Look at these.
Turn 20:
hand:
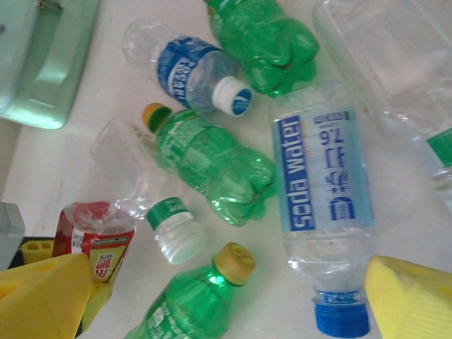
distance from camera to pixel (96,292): 24.4 centimetres
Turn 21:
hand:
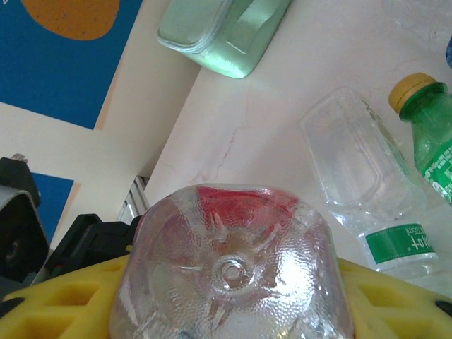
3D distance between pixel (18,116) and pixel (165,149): 26.3 centimetres
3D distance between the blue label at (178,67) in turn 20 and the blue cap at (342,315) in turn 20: 22.4 centimetres
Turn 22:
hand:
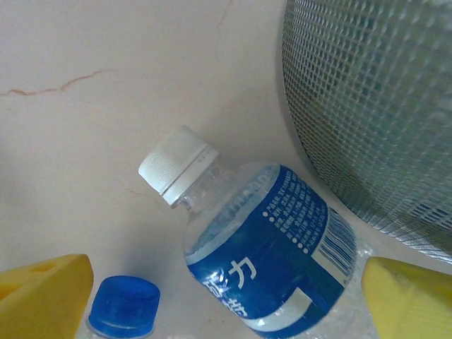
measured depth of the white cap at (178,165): 10.9 centimetres
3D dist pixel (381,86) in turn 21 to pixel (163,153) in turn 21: 42.3 centimetres
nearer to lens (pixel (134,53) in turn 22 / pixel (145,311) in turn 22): pixel (145,311) in turn 22
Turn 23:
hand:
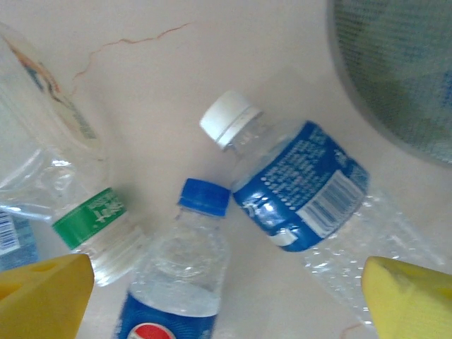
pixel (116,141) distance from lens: 19.5 centimetres
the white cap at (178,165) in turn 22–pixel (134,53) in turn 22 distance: 8.0 centimetres
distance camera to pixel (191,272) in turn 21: 6.5 centimetres
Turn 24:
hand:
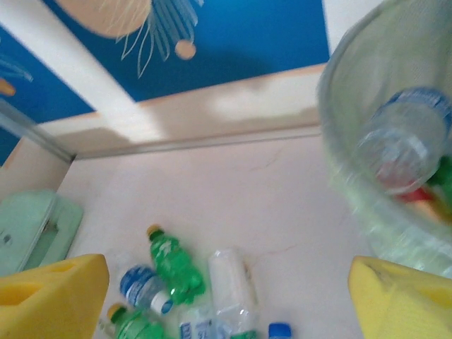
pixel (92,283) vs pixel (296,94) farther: pixel (296,94)
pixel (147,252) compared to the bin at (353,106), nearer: the bin at (353,106)
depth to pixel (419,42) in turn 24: 25.5 centimetres
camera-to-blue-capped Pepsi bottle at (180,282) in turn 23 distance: 15.2 centimetres
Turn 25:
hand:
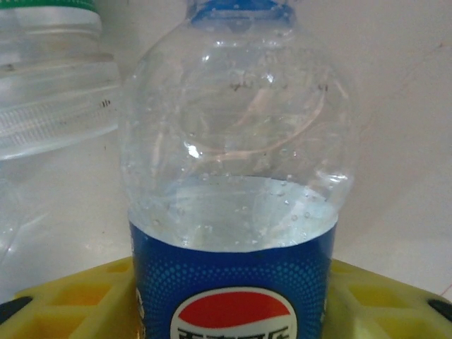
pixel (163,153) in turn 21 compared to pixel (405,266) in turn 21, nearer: pixel (405,266) in turn 21
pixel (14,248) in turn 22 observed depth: 14.9 centimetres
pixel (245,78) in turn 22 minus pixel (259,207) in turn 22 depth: 5.5 centimetres
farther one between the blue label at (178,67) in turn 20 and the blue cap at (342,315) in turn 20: the blue label
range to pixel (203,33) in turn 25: 8.9 centimetres
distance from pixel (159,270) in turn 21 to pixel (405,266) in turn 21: 16.2 centimetres
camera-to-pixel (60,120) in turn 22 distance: 14.8 centimetres
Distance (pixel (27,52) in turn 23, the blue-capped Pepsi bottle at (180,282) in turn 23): 16.0 centimetres
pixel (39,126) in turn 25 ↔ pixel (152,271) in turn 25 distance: 4.3 centimetres
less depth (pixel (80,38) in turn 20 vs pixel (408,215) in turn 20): pixel (408,215) in turn 20
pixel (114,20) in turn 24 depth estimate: 44.9 centimetres
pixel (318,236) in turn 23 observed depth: 12.9 centimetres
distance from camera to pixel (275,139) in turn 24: 57.1 centimetres
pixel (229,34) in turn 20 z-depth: 23.0 centimetres
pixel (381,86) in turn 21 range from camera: 24.9 centimetres
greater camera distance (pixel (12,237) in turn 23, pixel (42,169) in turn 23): pixel (12,237) in turn 23
